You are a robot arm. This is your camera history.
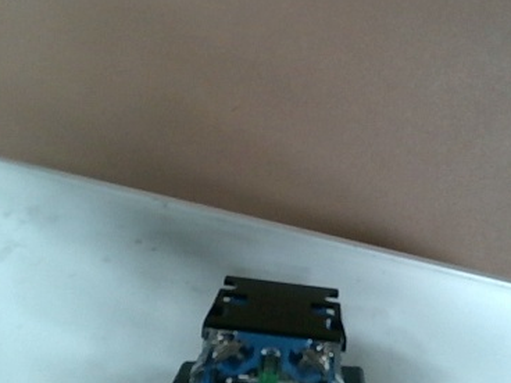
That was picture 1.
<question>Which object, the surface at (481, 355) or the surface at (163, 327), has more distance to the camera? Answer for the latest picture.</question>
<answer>the surface at (163, 327)</answer>
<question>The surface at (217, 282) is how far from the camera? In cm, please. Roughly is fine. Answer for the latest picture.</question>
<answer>approximately 22 cm</answer>
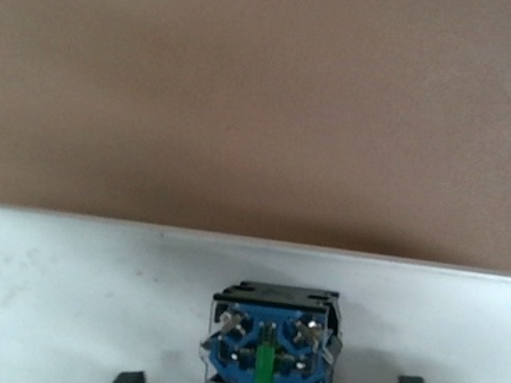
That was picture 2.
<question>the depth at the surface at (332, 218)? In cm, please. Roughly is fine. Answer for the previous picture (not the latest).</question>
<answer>approximately 32 cm</answer>
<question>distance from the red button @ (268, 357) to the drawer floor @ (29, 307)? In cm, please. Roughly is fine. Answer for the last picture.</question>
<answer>approximately 11 cm</answer>
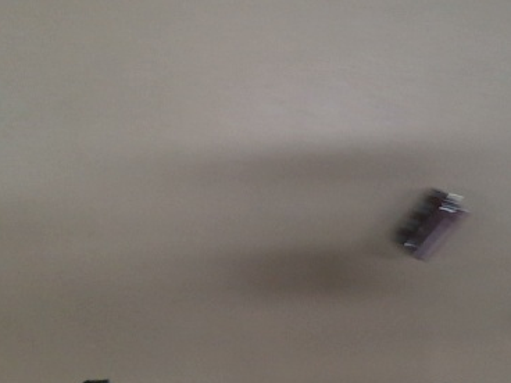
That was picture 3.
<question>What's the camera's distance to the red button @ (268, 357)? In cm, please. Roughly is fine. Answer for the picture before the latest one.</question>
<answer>approximately 16 cm</answer>
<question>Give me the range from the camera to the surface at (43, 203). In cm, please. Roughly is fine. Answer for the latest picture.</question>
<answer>approximately 46 cm</answer>
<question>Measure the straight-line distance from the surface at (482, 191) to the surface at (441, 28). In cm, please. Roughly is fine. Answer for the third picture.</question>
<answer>approximately 13 cm</answer>
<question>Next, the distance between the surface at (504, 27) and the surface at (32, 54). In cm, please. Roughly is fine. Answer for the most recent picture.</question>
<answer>approximately 37 cm</answer>
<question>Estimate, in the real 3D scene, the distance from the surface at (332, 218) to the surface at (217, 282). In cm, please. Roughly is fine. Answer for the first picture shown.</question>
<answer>approximately 11 cm</answer>
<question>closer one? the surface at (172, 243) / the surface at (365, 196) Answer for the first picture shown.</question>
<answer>the surface at (172, 243)</answer>
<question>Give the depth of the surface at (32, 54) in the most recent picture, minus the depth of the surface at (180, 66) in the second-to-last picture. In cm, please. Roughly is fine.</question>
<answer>12 cm</answer>
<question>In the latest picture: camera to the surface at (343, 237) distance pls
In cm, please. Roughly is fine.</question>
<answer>approximately 43 cm</answer>
